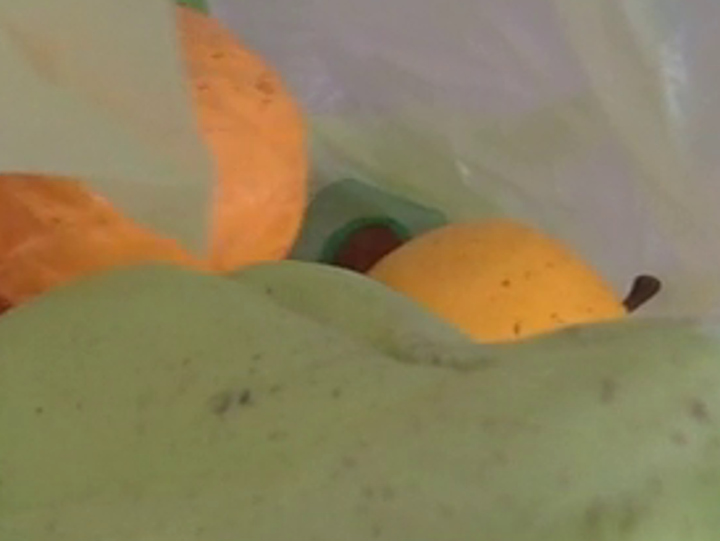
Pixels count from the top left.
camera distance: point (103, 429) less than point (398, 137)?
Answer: yes
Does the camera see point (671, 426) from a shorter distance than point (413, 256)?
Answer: yes
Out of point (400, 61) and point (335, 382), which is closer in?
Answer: point (335, 382)
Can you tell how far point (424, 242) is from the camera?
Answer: 8.7 in
